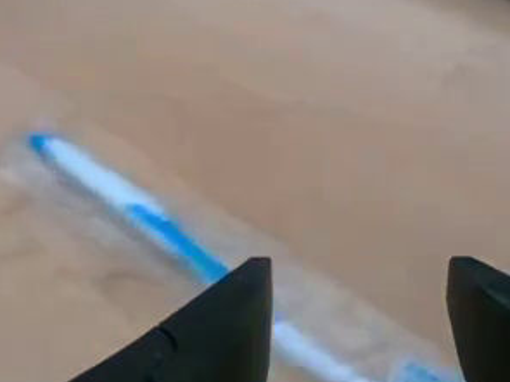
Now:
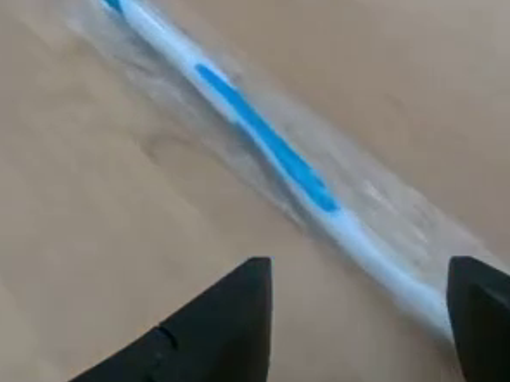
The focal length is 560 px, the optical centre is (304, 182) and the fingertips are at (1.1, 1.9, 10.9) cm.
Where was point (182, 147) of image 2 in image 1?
[132, 281]
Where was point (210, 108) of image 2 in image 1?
[147, 241]
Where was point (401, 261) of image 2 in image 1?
[338, 355]
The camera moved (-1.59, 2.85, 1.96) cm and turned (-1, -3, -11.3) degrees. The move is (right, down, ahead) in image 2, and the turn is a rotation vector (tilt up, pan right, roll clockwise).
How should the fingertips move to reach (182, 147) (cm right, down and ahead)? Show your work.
In image 1: (132, 281)
Lens distortion: small
Without the rotation = (132, 281) rotated by (1, 3, 11.3) degrees = (149, 237)
Parallax in y = 237 − 147 = 90 px
Pixels from centre = 237 − 182 = 55 px
Depth = (focal length × move down − pixels from centre × move ahead) ÷ parallax = (560 × 2.85 − 55 × 1.96) ÷ 90 = (1596 − 107.8) ÷ 90 = 1488.2 ÷ 90 = 16.5 cm
Right of the camera = (x − centre x) × depth ÷ focal length = (182 − 304) × 16.5 ÷ 560 = -3.6 cm
Down from the camera = (y − centre y) × depth ÷ focal length = (147 − 182) × 16.5 ÷ 560 = -1.0 cm
Offset = (right, down, depth) − fingertips = (-3.6, -1.0, 16.5) − (1.1, 1.9, 10.9) = (-4.7, -2.9, 5.6) cm
Between the fingers? no
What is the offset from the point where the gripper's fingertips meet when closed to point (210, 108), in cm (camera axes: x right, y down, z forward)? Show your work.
In image 1: (147, 241)
Lens distortion: small
Without the rotation = (147, 241) rotated by (1, 3, 11.3) degrees = (171, 202)
Parallax in y = 202 − 108 = 94 px
Pixels from centre = 202 − 182 = 20 px
Depth = (focal length × move down − pixels from centre × move ahead) ÷ parallax = (560 × 2.85 − 20 × 1.96) ÷ 94 = (1596 − 39.2) ÷ 94 = 1556.8 ÷ 94 = 16.6 cm
Right of the camera = (x − centre x) × depth ÷ focal length = (210 − 304) × 16.6 ÷ 560 = -2.8 cm
Down from the camera = (y − centre y) × depth ÷ focal length = (108 − 182) × 16.6 ÷ 560 = -2.2 cm
Offset = (right, down, depth) − fingertips = (-2.8, -2.2, 16.6) − (1.1, 1.9, 10.9) = (-3.9, -4.1, 5.7) cm
Between the fingers? no
